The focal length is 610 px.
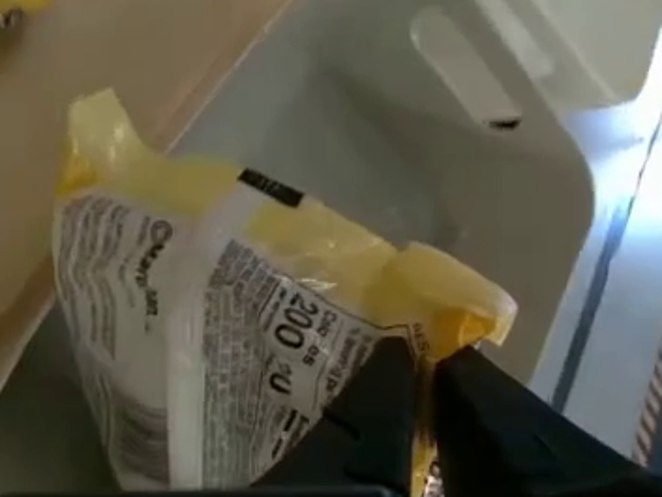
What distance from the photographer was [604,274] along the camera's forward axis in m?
1.907

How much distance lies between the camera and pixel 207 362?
0.123m

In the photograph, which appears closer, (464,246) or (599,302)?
(464,246)

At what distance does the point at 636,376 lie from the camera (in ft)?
6.520

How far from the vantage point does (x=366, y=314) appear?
0.112 meters

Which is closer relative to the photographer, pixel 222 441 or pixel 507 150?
pixel 222 441

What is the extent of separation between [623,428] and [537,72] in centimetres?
199.9

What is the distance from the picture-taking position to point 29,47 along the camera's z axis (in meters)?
0.199

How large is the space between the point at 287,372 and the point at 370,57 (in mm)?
152

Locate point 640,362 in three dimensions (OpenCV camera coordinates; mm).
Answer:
(1061, 391, 2009)

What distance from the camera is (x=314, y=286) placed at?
0.383 ft

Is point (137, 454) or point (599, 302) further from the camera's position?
point (599, 302)

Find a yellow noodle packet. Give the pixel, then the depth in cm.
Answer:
[214, 344], 12.2 cm

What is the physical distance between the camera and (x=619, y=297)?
6.405ft

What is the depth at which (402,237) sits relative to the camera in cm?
27.8

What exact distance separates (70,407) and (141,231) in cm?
9.9

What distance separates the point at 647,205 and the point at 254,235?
2.290 metres

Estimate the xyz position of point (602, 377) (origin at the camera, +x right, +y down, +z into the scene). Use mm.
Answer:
(862, 409, 1864)
